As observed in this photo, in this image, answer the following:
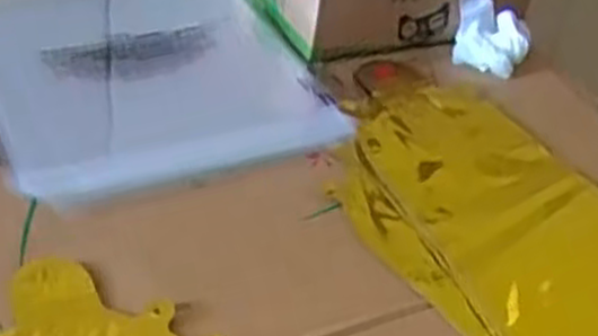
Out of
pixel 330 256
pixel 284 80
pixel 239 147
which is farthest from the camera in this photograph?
pixel 284 80

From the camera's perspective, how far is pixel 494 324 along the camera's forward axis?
465mm

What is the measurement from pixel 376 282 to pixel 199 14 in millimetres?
285

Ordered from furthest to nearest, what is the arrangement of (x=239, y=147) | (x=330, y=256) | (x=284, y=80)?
(x=284, y=80), (x=239, y=147), (x=330, y=256)

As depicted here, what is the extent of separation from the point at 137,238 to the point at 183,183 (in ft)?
0.188

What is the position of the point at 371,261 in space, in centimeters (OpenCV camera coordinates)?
(3.9, 5.0, 48.5)

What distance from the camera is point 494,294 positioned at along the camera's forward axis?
0.480 m

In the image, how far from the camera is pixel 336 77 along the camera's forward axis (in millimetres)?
627

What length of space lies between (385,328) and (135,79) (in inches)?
9.92

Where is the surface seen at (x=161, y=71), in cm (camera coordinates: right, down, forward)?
(-9.2, -6.5, 60.9)

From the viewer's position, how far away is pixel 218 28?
0.656 meters

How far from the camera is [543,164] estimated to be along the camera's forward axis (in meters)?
0.569

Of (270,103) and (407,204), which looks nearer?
(407,204)

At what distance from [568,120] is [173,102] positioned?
0.876ft

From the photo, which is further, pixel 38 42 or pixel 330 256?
pixel 38 42

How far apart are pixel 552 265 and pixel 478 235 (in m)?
0.042

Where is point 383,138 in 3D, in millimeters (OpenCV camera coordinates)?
(52, -19, 572)

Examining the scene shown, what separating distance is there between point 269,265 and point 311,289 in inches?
1.06

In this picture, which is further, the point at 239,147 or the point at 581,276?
the point at 239,147

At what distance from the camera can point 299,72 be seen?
24.41 inches

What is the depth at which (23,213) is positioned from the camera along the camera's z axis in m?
0.481

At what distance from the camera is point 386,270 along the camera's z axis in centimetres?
48.1

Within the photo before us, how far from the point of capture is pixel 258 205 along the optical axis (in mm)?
513
